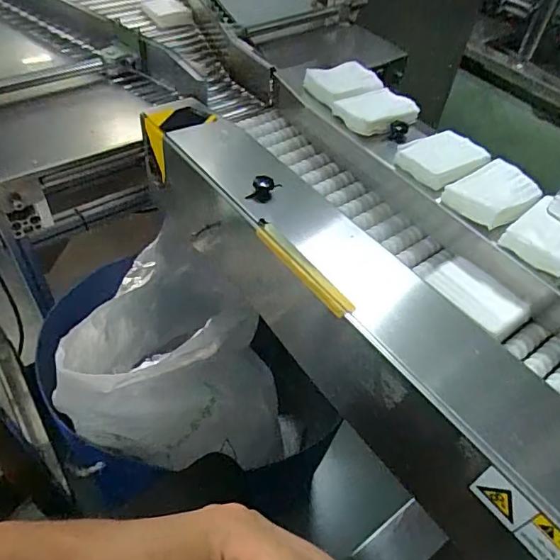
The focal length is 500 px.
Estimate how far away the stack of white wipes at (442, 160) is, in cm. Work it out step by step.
Edge pixels: (393, 161), (490, 156)
Actual size ≈ 12.2 cm
Size in pixels = sqrt((490 - 393)^2 + (161 - 156)^2) = 97 px
Depth = focal length * actual size / size in pixels = 500 * 12.2 / 97 = 62.9 cm
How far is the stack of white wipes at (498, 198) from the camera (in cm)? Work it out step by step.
Edge pixels: (441, 201), (542, 192)
Actual size ≈ 11.9 cm
Size in pixels = sqrt((542 - 441)^2 + (201 - 192)^2) = 101 px
Depth = focal length * actual size / size in pixels = 500 * 11.9 / 101 = 58.9 cm
